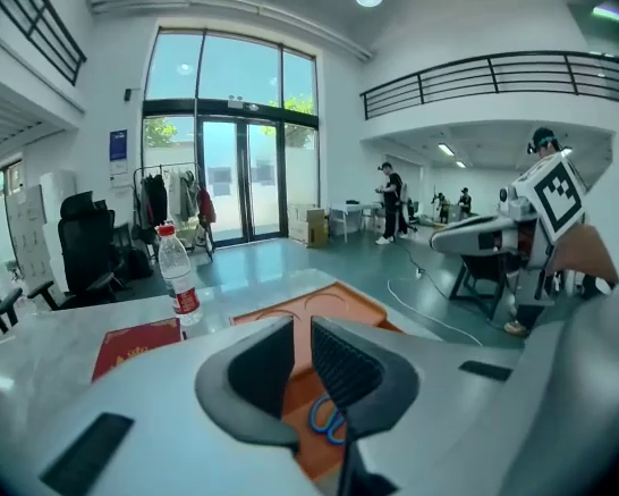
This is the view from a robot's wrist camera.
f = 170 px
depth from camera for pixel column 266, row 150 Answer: 2.98 m.
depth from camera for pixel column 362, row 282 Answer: 1.94 m.
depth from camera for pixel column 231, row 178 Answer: 2.77 m.
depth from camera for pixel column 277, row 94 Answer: 2.70 m.
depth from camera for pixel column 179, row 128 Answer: 2.00 m.
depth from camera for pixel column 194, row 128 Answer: 2.12 m.
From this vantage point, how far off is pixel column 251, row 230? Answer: 3.23 m.
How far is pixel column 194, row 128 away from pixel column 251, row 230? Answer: 2.14 m.
